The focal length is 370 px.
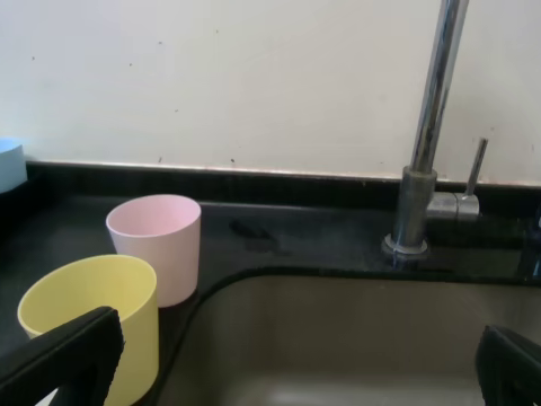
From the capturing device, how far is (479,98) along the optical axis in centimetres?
45.4

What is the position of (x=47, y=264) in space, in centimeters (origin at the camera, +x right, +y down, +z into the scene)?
(-23.2, 6.5, 40.4)

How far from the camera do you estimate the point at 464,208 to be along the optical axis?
394 millimetres

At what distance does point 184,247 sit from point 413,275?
0.241 metres

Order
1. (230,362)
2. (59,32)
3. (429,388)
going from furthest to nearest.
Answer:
(59,32), (429,388), (230,362)

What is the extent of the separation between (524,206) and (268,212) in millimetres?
358

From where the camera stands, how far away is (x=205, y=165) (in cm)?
52.4

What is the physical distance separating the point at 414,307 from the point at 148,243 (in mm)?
286

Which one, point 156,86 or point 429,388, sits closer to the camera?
point 429,388

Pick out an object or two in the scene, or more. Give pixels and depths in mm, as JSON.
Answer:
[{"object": "faucet", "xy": [425, 134], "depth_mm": 369}, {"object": "pink cup", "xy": [154, 244], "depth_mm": 301}]

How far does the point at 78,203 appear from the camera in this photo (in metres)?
0.525

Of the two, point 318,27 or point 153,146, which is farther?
point 153,146

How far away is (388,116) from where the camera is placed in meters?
0.470

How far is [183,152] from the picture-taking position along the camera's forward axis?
0.519 meters

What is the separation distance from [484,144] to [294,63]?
0.240 metres

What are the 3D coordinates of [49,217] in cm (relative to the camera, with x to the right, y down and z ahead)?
(-28.0, 1.8, 49.1)

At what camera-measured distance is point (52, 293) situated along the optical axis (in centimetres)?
24.9

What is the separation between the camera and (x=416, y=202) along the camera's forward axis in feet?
1.278
